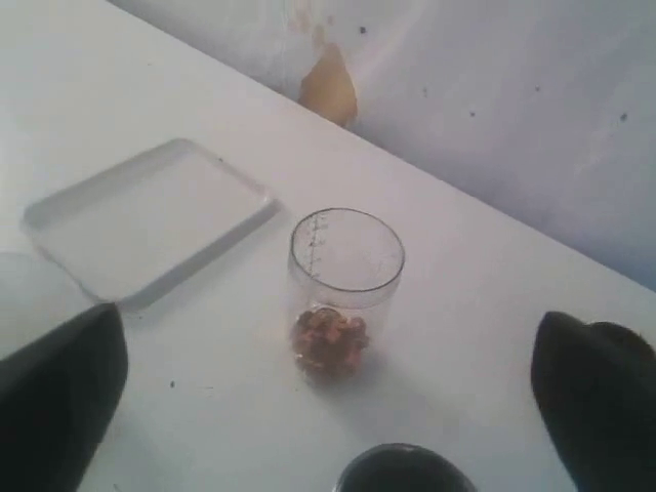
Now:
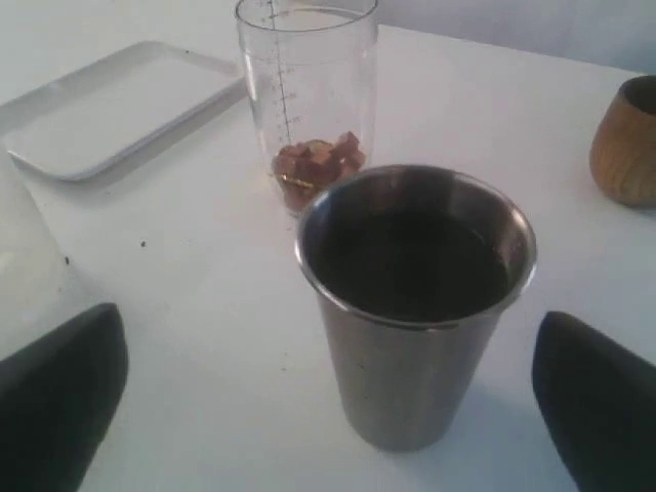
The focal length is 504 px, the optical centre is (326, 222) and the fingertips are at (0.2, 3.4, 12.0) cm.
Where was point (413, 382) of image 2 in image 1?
out of view
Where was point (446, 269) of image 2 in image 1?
out of view
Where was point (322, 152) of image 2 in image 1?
[335, 328]
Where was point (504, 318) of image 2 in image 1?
out of view
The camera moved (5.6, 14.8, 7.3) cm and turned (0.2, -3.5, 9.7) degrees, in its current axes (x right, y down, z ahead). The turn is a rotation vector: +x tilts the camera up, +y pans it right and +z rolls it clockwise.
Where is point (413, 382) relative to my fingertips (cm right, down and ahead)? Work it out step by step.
Match in image 1: out of view, so can't triangulate
Depth by eye ≈ 19.4 cm
Right of the camera = (x - centre x) × depth / focal length = (413 - 326) × 19.4 / 504 = 3.3 cm
Down from the camera = (y - centre y) × depth / focal length = (382 - 222) × 19.4 / 504 = 6.2 cm
From the fingertips = (right, down, depth) - fingertips = (3.3, 6.2, 19.4) - (0.2, 3.4, 12.0) = (3.1, 2.8, 7.4) cm
If I closed now, would that point be between the fingertips? no
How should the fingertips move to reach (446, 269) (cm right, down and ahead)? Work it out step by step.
Match in image 1: out of view, so can't triangulate
Depth by eye ≈ 22.8 cm
Right of the camera = (x - centre x) × depth / focal length = (446 - 326) × 22.8 / 504 = 5.4 cm
Down from the camera = (y - centre y) × depth / focal length = (269 - 222) × 22.8 / 504 = 2.1 cm
From the fingertips = (right, down, depth) - fingertips = (5.4, 2.1, 22.8) - (0.2, 3.4, 12.0) = (5.2, -1.3, 10.8) cm
If I closed now, would that point be between the fingertips? no
